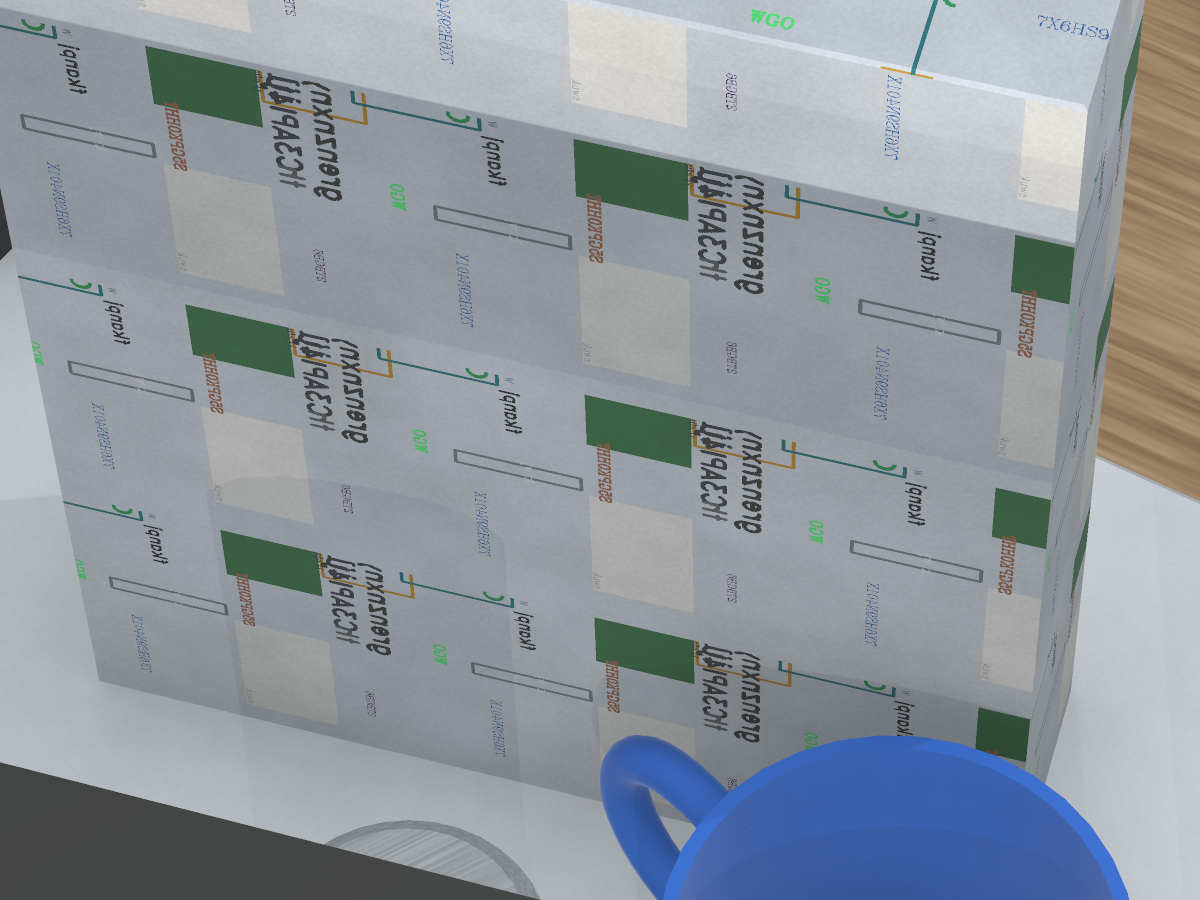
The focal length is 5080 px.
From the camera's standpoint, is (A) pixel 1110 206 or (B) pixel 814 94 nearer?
(B) pixel 814 94

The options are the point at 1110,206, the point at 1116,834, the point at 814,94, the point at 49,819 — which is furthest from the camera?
the point at 1116,834

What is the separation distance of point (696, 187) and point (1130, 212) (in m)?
1.222

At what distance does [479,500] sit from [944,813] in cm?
11.3

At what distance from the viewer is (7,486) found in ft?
3.712

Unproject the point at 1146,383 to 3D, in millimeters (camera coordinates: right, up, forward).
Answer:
(220, 27, 2047)

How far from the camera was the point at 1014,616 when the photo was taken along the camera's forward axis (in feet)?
3.200

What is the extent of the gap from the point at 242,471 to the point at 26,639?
0.383 ft

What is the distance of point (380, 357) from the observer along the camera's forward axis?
3.162 ft

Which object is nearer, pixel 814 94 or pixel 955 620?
pixel 814 94

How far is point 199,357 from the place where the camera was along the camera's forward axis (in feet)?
3.222

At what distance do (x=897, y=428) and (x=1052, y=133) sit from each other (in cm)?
10.1

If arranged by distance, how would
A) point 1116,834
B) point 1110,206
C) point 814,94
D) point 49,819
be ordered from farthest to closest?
1. point 1116,834
2. point 1110,206
3. point 814,94
4. point 49,819

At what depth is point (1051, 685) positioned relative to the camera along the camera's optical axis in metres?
1.039

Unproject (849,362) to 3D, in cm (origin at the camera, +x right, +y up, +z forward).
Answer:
(4.5, 1.6, 92.1)

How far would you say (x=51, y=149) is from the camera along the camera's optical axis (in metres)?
0.938

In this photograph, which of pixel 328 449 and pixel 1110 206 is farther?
pixel 328 449

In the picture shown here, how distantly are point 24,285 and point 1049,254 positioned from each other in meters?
0.214

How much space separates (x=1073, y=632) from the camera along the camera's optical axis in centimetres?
106.5

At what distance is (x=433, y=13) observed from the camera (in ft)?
2.855

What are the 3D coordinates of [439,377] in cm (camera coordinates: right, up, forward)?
(-3.0, 1.4, 96.4)

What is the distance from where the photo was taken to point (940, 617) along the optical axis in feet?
3.226

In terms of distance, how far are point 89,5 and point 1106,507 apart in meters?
0.316
